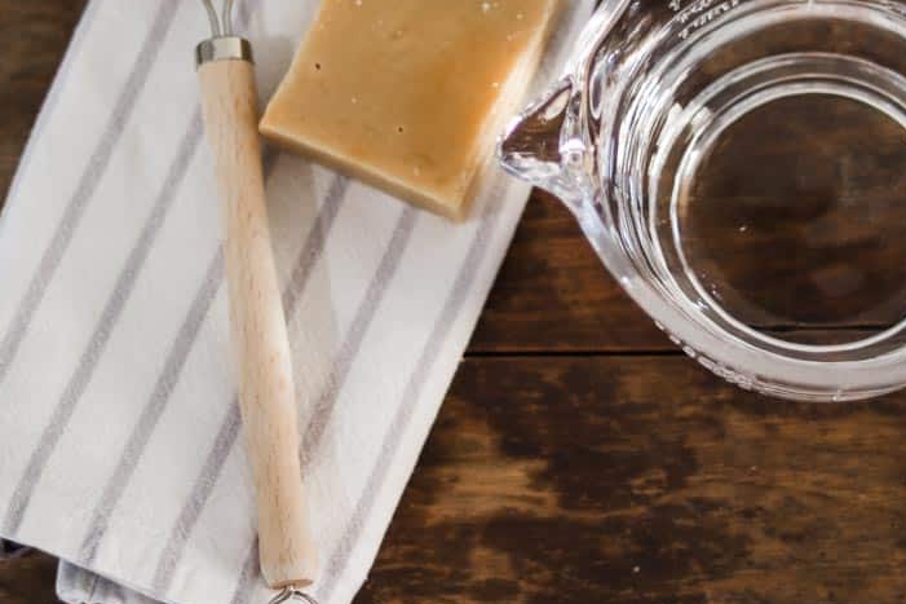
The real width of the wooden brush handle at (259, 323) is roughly 1.3 cm.
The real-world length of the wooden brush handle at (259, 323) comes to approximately 13.7 cm.
